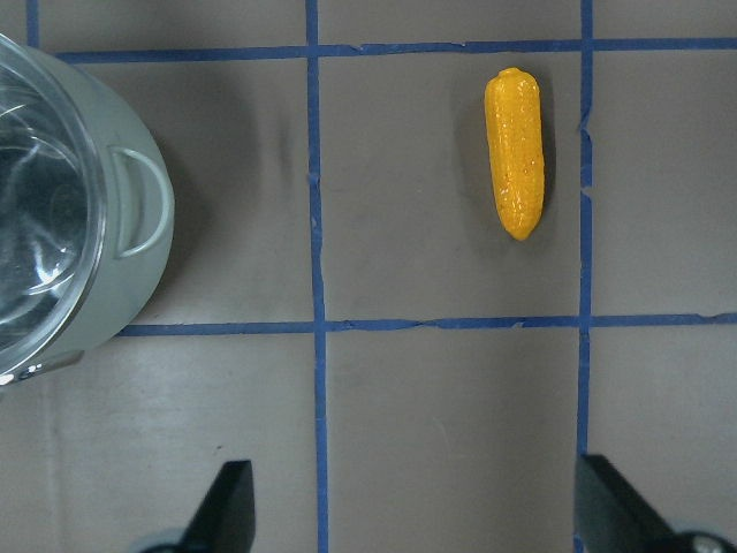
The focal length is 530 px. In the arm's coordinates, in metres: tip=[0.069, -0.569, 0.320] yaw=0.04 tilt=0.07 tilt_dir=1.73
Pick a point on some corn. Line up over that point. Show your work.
Corn: pixel (513, 92)
Going straight down, the gripper lands at: (389, 334)
Gap right in the image ~ 0.101 m
Gap up in the image ~ 0.196 m
Image right, in the arm's axes = (cos(yaw), sin(yaw)) = (cos(0.04), sin(0.04)) = (0.999, 0.040)
Image up, in the arm's axes = (-sin(yaw), cos(yaw)) = (-0.040, 0.999)
Move = gap right * image right + gap up * image up = 0.101 * (0.999, 0.040) + 0.196 * (-0.040, 0.999) = (0.093, 0.200) m
Goal = tip + move = (0.069, -0.569) + (0.093, 0.200) = (0.162, -0.369) m
Length of the move = sqrt(0.093**2 + 0.200**2) = 0.221 m
Lined up already (within 0.02 m)? 0.221 >= 0.02, so no
